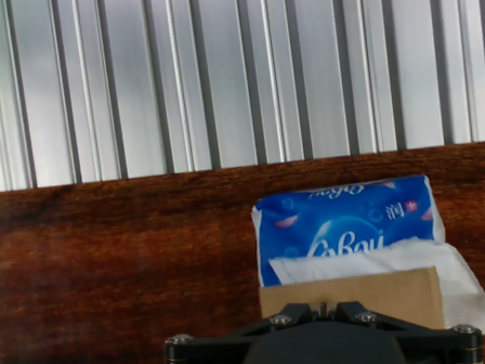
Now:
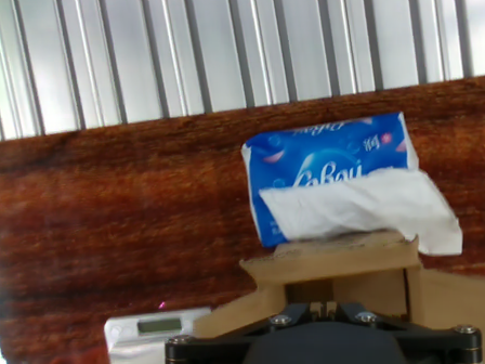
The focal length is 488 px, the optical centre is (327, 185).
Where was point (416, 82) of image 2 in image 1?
[441, 141]
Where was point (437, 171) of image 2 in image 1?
[463, 239]
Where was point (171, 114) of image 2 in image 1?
[176, 169]
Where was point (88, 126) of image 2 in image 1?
[84, 179]
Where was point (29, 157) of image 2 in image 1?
[18, 212]
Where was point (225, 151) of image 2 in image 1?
[233, 210]
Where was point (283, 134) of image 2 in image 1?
[297, 197]
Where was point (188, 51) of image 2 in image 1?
[197, 103]
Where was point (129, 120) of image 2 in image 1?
[129, 175]
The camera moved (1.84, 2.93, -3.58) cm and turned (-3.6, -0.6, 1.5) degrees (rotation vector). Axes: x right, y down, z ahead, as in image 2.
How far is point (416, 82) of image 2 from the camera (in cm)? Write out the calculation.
In image 1: (441, 141)
Lens distortion: small
Without the rotation = (441, 141) rotated by (3.6, 0.6, -1.5) degrees = (446, 107)
Parallax in x = 446 - 416 = 30 px
Pixels from centre = 446 - 327 = 119 px
Depth = (focal length * move right - pixels from centre * move ahead) / parallax = (488 * 1.84 - 119 * (-3.58)) / 30 = (897.92 - (-426.02)) / 30 = 1323.94 / 30 = 44.1 cm
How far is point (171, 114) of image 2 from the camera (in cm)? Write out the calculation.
In image 1: (176, 169)
Lens distortion: small
Without the rotation = (176, 169) rotated by (3.6, 0.6, -1.5) degrees = (180, 142)
Parallax in y = 142 - 114 = 28 px
Pixels from centre = 142 - 185 = -43 px
Depth = (focal length * move down - pixels from centre * move ahead) / parallax = (488 * 2.93 - (-43) * (-3.58)) / 28 = (1429.84 - 153.94) / 28 = 1275.9 / 28 = 45.6 cm
